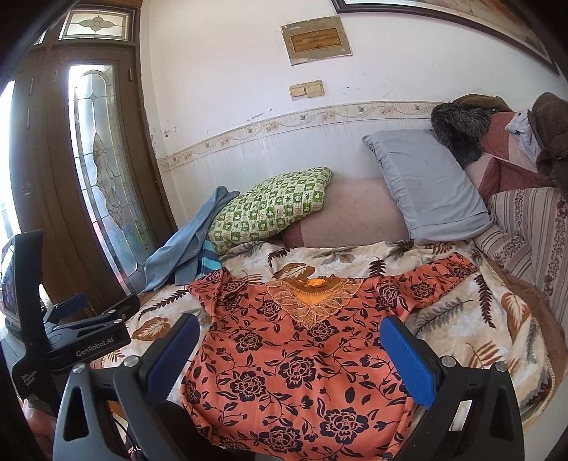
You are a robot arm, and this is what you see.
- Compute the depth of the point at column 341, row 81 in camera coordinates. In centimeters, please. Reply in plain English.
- Looking through the camera, the point at column 341, row 81 is about 83.7 cm away.
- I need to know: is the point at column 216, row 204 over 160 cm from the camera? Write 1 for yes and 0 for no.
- 0
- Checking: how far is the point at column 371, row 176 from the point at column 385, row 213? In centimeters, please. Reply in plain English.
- A straight line from the point at column 371, row 176 to the point at column 385, row 213 would be 33.5 cm long.
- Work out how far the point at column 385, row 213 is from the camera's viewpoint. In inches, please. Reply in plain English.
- The point at column 385, row 213 is at a depth of 31.3 in.
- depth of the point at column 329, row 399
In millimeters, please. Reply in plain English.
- The distance from the camera to the point at column 329, row 399 is 319 mm.
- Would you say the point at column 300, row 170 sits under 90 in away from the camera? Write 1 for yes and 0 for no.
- 1
